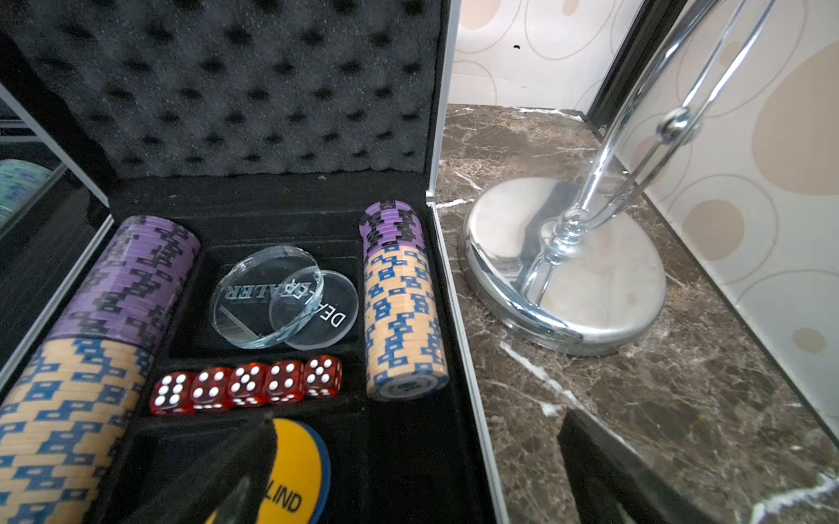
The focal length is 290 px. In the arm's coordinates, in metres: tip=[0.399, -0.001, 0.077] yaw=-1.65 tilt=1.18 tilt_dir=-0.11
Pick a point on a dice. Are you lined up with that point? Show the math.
Dice: pixel (321, 383)
Where the gripper would land if lowered straight down: (410, 459)
Gap right in the picture ≈ -0.044 m
Gap up in the picture ≈ 0.029 m
Picture right, in the arm's axes = (cos(yaw), sin(yaw)) = (cos(-1.65), sin(-1.65)) = (-0.079, -0.997)
Picture up, in the arm's axes = (-sin(yaw), cos(yaw)) = (0.997, -0.079)
Move = gap right × picture right + gap up × picture up = -0.044 × (-0.079, -0.997) + 0.029 × (0.997, -0.079) = (0.032, 0.042) m
Goal = tip + move = (0.399, -0.001) + (0.032, 0.042) = (0.431, 0.041) m
Distance to move = √(0.032² + 0.042²) = 0.053 m
Lined up (within 0.02 m)? 0.053 ≥ 0.02, so no
